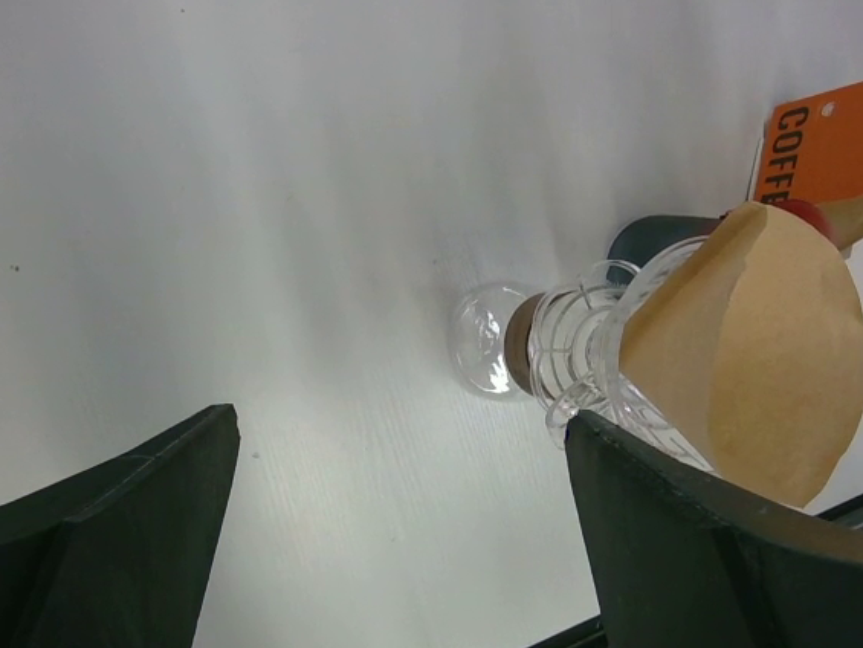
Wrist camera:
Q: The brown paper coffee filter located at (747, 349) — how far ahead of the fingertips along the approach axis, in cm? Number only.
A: 5.8
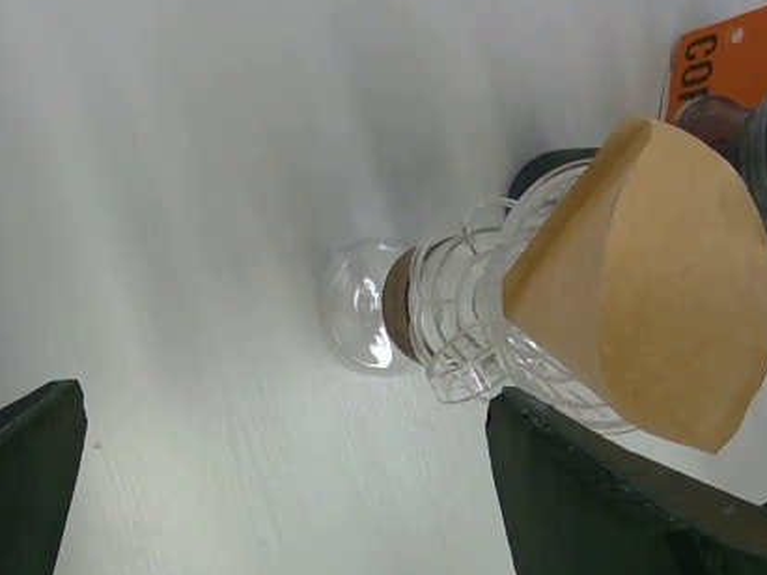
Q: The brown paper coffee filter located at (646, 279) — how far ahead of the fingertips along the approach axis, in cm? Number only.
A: 8.3
